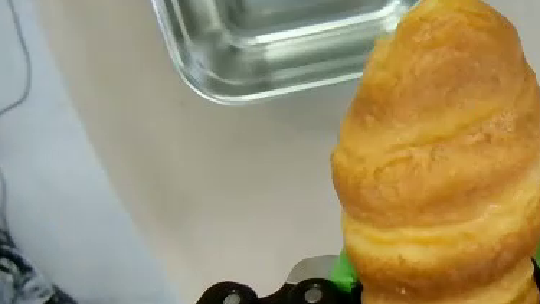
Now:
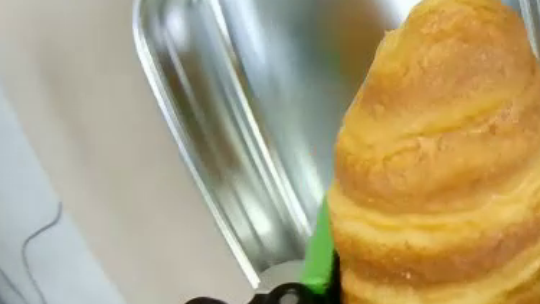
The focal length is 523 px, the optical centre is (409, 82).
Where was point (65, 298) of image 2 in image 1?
[24, 180]
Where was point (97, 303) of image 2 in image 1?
[54, 186]
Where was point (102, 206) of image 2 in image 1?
out of view
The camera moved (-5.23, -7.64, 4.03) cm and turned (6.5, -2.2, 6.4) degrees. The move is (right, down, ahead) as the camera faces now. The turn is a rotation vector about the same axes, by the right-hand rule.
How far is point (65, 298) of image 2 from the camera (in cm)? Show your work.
Match in image 1: (24, 180)
Lens distortion: too large to triangulate
Depth: about 124.6 cm
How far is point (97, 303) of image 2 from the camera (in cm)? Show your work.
Match in image 1: (54, 186)
Lens distortion: too large to triangulate
Depth: about 126.2 cm
